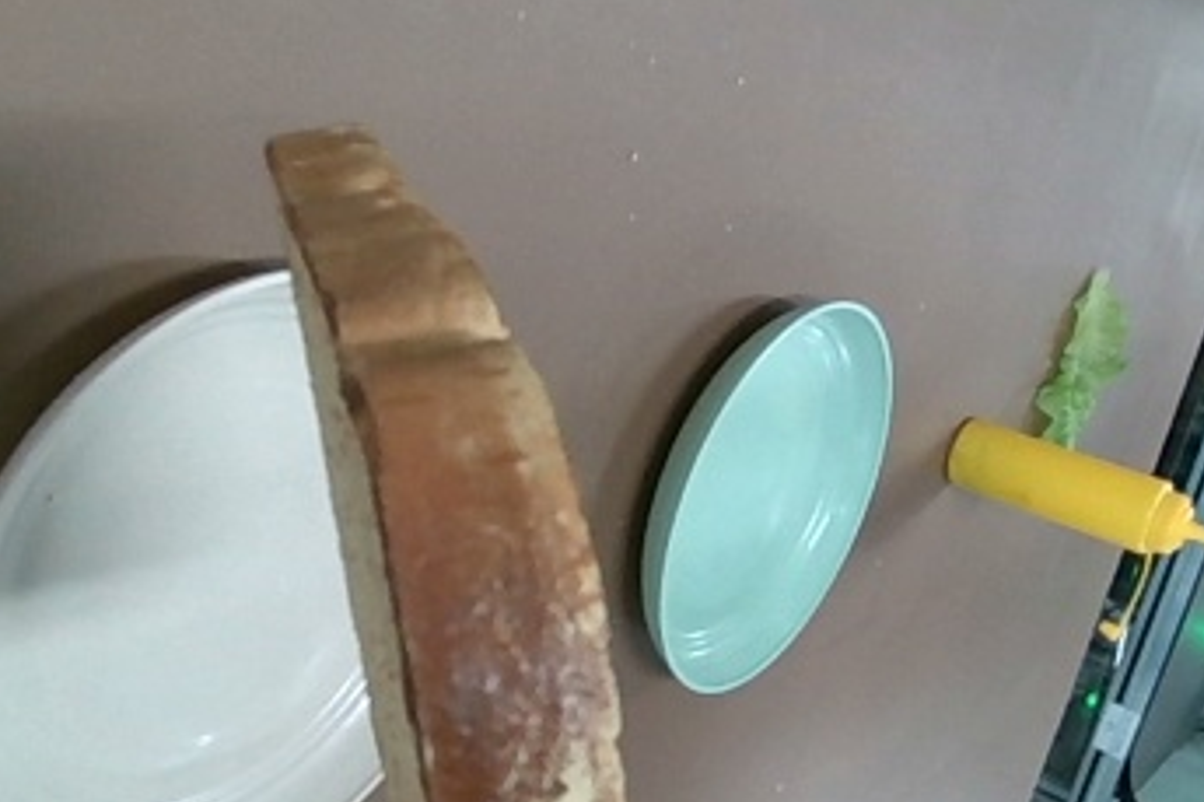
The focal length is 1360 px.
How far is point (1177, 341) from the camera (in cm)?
134.5
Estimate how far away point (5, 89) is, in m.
0.31
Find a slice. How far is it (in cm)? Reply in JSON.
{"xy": [477, 590], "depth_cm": 11.5}
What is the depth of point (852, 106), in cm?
63.2
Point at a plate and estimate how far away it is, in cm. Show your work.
Position in the image: (764, 492)
Edge pixels: (686, 686), (839, 302)
Size in pixels = √((839 − 686)² + (686 − 302)²) = 413 px
Physical size ≈ 19.9 cm
Distance = focal length × physical size / size in pixels = 1360 × 19.9 / 413 = 65.5 cm
